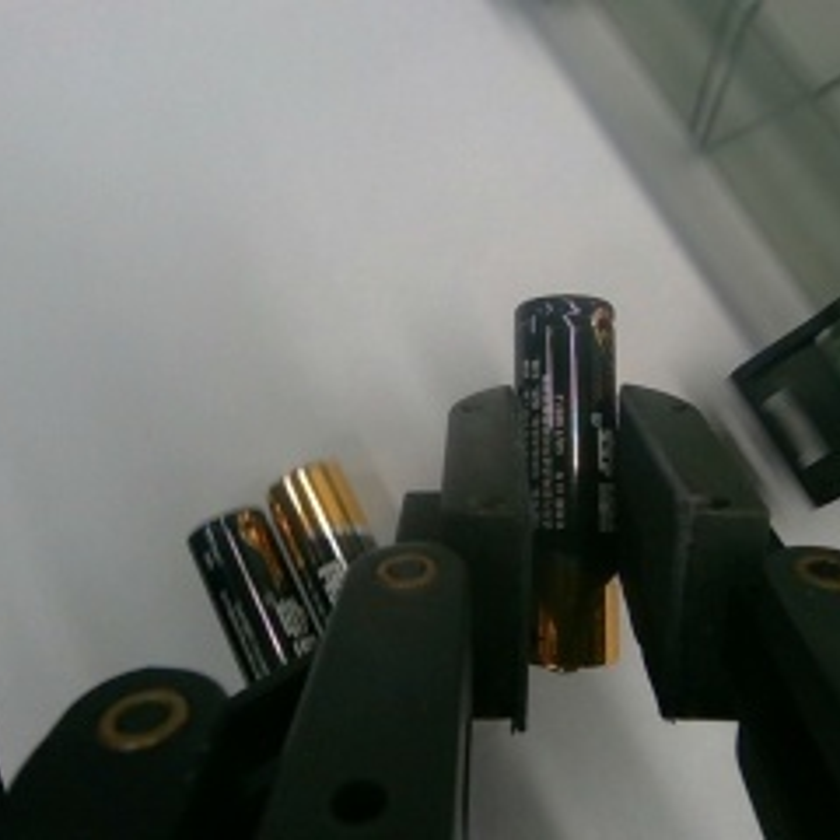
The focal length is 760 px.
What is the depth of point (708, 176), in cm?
15.2
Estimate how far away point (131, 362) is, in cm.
15.1
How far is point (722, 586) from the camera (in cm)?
7.5
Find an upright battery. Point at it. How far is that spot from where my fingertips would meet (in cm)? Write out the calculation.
Where the fingertips would meet: at (555, 463), depth ≈ 11.2 cm
Upright battery: at (565, 463), depth ≈ 9.6 cm
Forward = object depth - fingertip depth = 9.6 - 11.2 = -1.6 cm
Right of the fingertips ≈ 0.0 cm
Down from the fingertips ≈ -0.1 cm
Distance = sqrt(forward^2 + right^2 + down^2) = sqrt((-1.6)^2 + 0.0^2 + (-0.1)^2) = 1.6 cm
